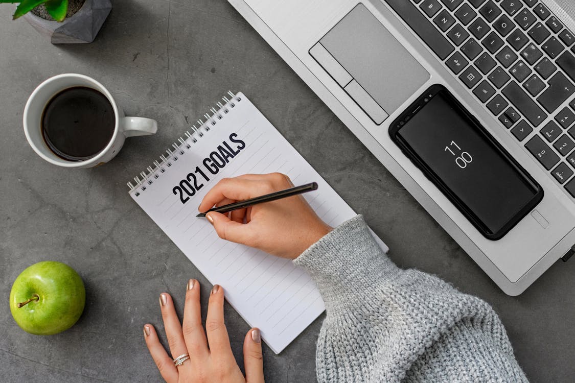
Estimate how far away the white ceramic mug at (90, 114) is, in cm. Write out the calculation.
Edges: (22, 122), (157, 122)
Actual size ≈ 18.1 cm
Apparent size = 157 - 22 = 135 px
Focal length ≈ 430 px
Depth = focal length · actual size / apparent size = 430 · 18.1 / 135 = 57.7 cm
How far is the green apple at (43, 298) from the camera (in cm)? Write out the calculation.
Edges: (9, 298), (86, 298)
Actual size ≈ 11.2 cm
Apparent size = 86 - 9 = 77 px
Depth = focal length · actual size / apparent size = 430 · 11.2 / 77 = 62.5 cm
